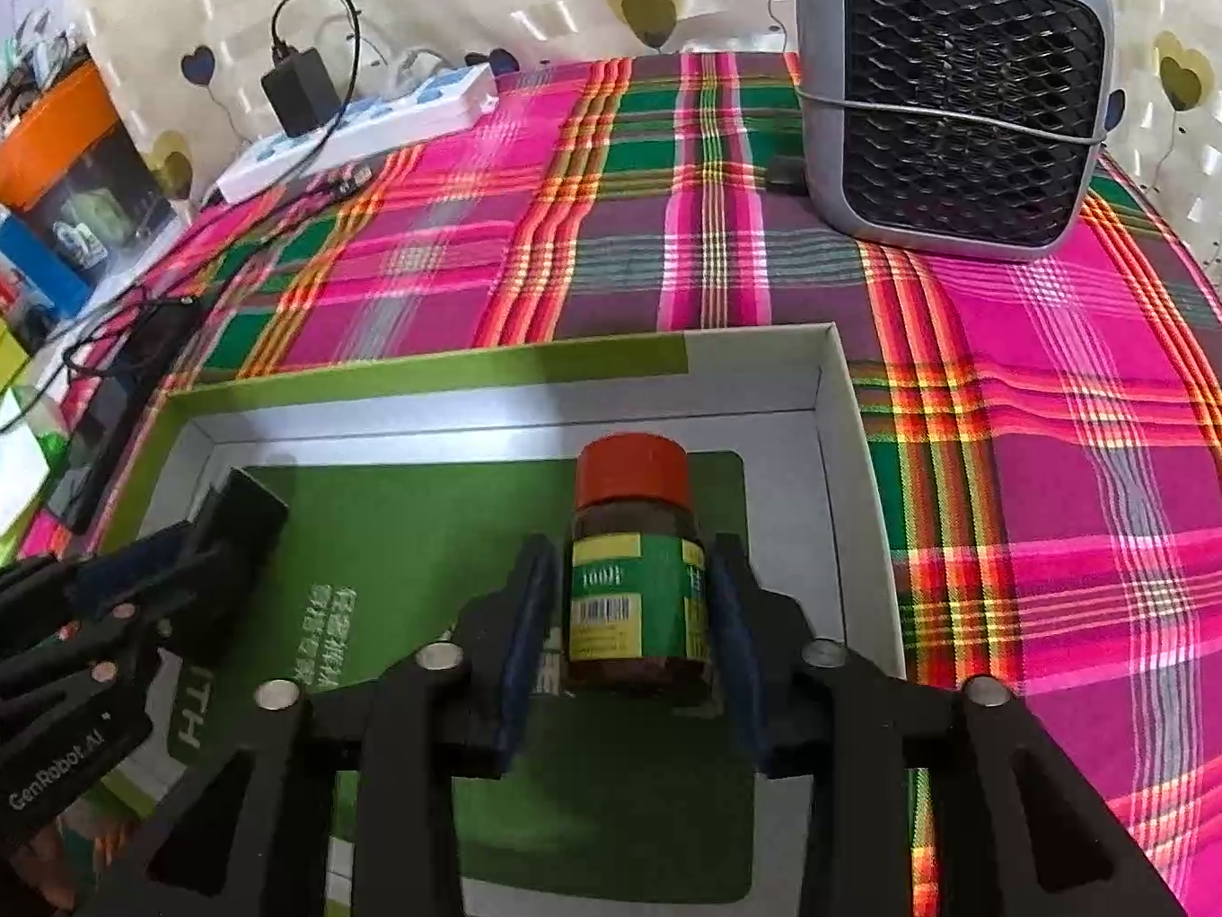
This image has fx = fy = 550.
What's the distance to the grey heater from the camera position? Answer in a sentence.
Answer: That's 118 mm.
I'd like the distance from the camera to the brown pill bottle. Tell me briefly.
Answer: Maybe 96 mm.
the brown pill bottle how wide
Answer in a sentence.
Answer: I'd say 28 mm.
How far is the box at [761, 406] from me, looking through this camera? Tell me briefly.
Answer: 150 mm or so.
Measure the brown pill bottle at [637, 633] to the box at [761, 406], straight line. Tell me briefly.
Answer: Approximately 77 mm.
